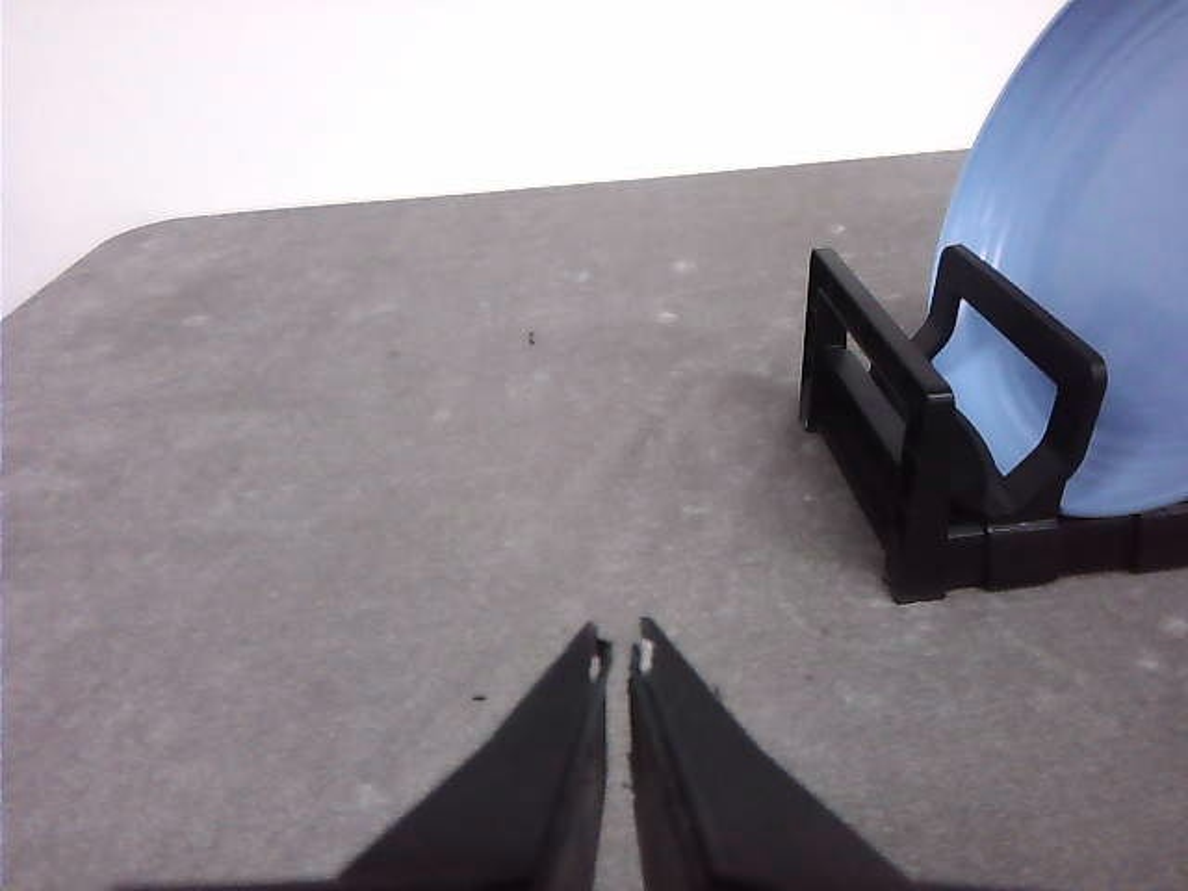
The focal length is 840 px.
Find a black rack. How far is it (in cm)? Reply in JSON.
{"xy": [958, 524], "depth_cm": 27.7}
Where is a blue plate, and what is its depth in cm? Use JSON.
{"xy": [1070, 199], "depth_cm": 33.5}
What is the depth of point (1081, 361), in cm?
25.1
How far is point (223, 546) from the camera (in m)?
0.33
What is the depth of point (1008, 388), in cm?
32.1
